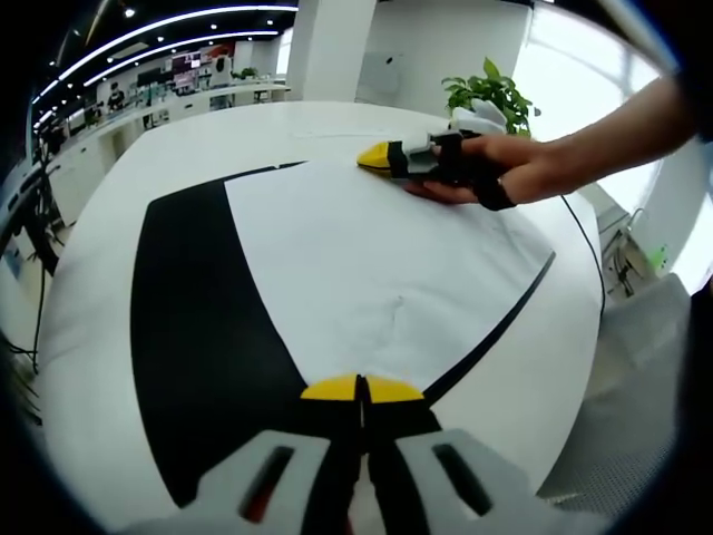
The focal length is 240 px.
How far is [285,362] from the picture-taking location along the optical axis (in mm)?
122

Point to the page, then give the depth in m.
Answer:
(368, 255), 0.188 m

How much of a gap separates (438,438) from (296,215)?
205 mm

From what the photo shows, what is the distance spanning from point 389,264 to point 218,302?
5.13 inches

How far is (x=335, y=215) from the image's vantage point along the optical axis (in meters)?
0.220

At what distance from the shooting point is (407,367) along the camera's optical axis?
0.128 m

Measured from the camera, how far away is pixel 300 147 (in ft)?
1.168

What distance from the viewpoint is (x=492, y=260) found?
208mm

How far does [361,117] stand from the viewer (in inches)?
25.33

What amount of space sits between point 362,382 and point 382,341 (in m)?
0.040

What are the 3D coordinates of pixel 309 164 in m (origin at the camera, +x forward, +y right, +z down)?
(0.298, -0.069, -0.142)

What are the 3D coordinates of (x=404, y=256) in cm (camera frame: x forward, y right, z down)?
(19.3, 3.8, -0.9)

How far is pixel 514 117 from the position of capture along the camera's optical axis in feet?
1.770

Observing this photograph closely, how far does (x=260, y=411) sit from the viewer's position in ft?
0.325

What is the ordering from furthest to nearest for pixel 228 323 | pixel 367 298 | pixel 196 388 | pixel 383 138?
pixel 383 138, pixel 367 298, pixel 228 323, pixel 196 388

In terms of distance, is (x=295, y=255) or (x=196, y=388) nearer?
(x=196, y=388)

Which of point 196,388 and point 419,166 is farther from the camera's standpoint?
point 419,166
